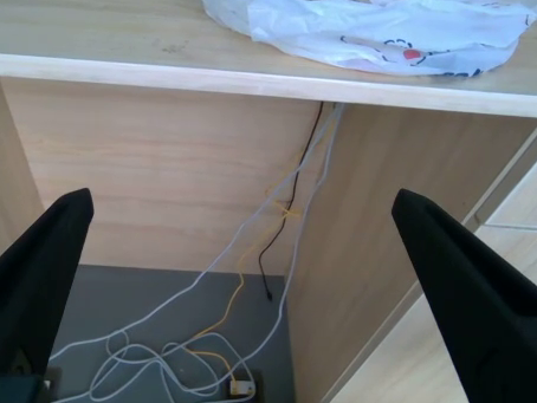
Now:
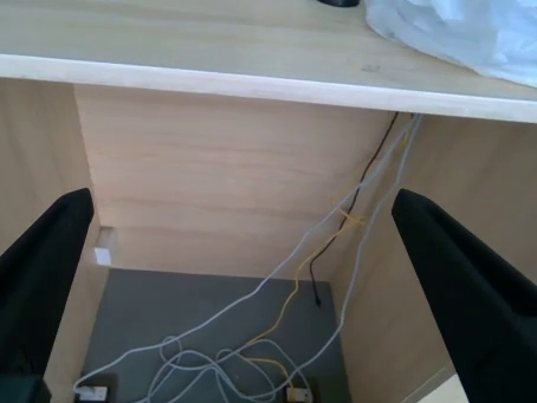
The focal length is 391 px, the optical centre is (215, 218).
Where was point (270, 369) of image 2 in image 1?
[214, 362]
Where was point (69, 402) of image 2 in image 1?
hidden
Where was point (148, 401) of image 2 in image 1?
[90, 394]
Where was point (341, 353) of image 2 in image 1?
[289, 347]
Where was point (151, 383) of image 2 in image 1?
[95, 374]
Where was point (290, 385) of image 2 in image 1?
[232, 378]
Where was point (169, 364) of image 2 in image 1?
[114, 358]
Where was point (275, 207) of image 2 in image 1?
[215, 200]
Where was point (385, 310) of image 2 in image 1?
[317, 303]
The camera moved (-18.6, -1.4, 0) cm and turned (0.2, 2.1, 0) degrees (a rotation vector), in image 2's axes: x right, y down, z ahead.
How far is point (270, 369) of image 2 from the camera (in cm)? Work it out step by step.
In image 1: (214, 362)
Lens distortion: small
Without the rotation = (214, 362) rotated by (-0.2, -2.1, 0) degrees = (200, 364)
Shift in x = 200 - 270 = -70 px
Pixels from centre = 200 - 215 = -15 px
Depth = (focal length · move right - pixels from centre · move ahead) / shift = (391 · (-18.6) - (-15) · 0) / (-70) = (-7272.6 - 0) / (-70) = -7272.6 / (-70) = 103.9 cm
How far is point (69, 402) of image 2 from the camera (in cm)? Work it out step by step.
In image 1: hidden, so can't triangulate
Depth ≈ 92.7 cm
